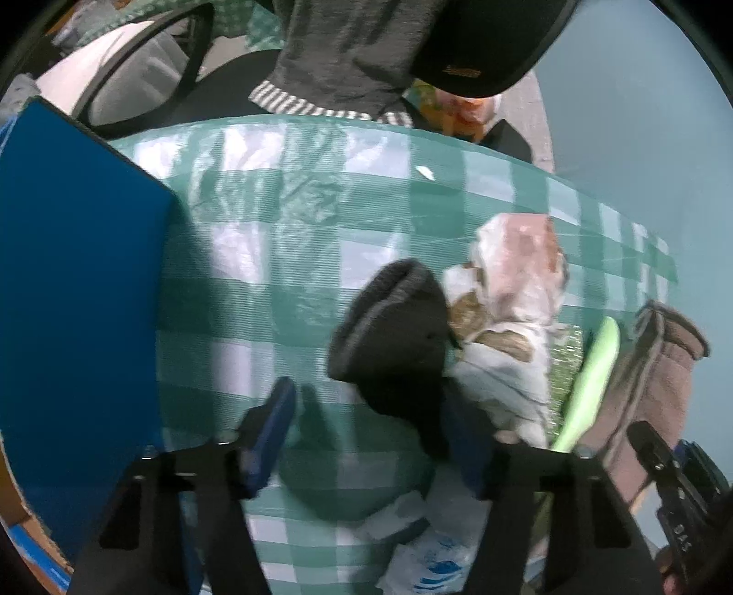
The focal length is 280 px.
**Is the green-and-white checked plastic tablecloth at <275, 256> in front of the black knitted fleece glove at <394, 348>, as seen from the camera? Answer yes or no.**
No.

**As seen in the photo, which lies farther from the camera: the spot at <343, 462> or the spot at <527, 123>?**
The spot at <527, 123>.

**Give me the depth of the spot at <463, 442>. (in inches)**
3.0 inches.

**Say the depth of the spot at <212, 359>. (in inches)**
5.2 inches.

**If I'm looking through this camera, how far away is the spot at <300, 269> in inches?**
5.4 inches.

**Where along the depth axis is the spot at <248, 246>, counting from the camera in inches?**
5.2 inches.

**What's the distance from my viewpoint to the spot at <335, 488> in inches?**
5.7 inches.

